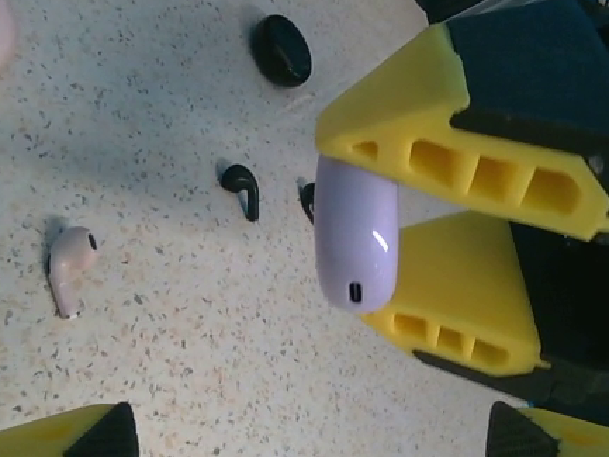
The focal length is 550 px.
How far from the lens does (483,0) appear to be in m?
0.81

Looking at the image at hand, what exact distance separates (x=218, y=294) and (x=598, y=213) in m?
0.19

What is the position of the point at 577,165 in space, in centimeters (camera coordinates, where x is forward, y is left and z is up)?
(10.0, -5.0, 1.2)

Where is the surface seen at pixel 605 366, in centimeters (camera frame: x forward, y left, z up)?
(14.1, -7.8, -3.6)

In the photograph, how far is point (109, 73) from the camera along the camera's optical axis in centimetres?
24.7

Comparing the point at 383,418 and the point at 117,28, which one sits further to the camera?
the point at 383,418

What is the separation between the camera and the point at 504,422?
9.0 cm

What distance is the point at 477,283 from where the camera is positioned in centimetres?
16.2

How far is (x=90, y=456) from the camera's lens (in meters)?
0.08

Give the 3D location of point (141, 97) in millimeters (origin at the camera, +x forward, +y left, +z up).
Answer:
(260, 77, 62)

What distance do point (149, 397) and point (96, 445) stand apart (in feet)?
0.46

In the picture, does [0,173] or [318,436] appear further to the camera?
[318,436]

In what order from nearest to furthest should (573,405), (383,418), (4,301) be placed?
(573,405), (4,301), (383,418)

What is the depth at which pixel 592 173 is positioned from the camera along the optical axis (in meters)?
0.10

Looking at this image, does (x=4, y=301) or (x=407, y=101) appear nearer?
(x=407, y=101)

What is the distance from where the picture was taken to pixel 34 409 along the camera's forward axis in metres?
0.18

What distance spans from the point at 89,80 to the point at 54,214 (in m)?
0.07

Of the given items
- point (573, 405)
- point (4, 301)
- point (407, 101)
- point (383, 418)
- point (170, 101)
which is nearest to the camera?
point (407, 101)

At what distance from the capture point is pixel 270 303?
0.30 meters

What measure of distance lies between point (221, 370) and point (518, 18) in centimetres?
19.2

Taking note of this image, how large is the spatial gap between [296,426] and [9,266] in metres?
0.17

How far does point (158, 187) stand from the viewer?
25.2 centimetres

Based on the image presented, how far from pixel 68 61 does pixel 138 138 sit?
0.04m
